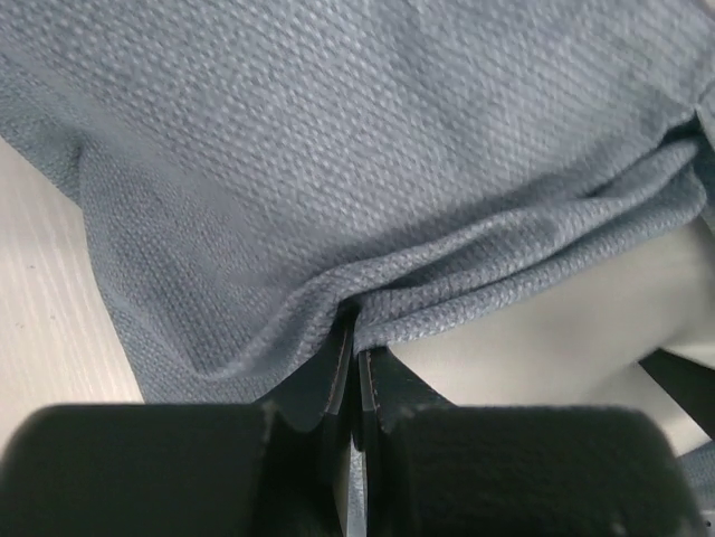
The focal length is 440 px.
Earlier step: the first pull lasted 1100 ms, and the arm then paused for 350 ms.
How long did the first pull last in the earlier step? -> The first pull lasted 1100 ms.
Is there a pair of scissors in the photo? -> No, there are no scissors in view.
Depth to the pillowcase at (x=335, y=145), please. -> 181 mm.
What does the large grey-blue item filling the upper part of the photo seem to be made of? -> It seems to be made of textured woven or knitted fabric.
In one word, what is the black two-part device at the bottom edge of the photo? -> Gripper
